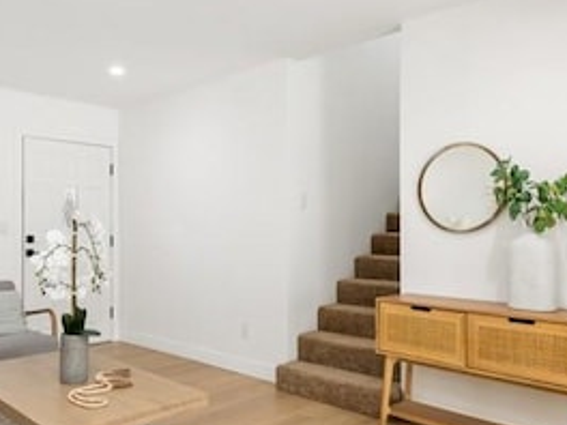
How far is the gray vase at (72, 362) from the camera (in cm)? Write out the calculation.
Edge pixels: (74, 334), (74, 385)
True size ≈ 23.6 cm
Size in the image = 385 - 334 = 51 px
Focal length ≈ 550 px
Depth = focal length * true size / size in the image = 550 * 23.6 / 51 = 254.5 cm
